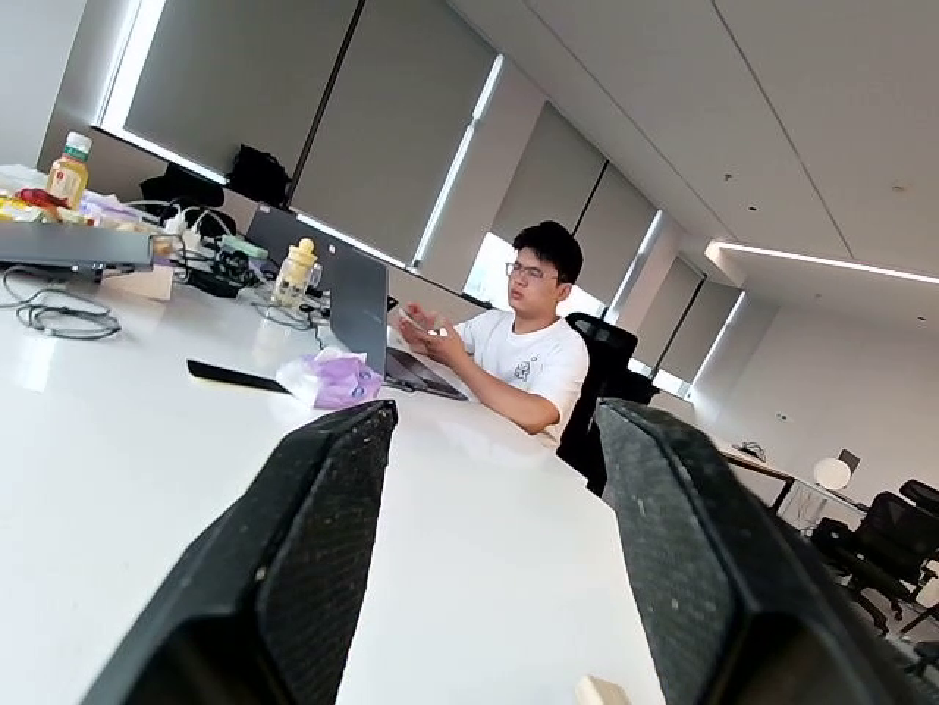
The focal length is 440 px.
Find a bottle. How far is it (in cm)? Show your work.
Pixel: (66, 184)
Opposite edges: (61, 196), (82, 135)
Apparent size = √((82 - 61)² + (196 - 135)²) = 65 px
Real size ≈ 13.2 cm
Distance = focal length × real size / apparent size = 440 × 13.2 / 65 = 89.4 cm
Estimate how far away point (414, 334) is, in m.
1.199
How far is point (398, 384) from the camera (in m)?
0.923
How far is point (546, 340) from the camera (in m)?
1.234
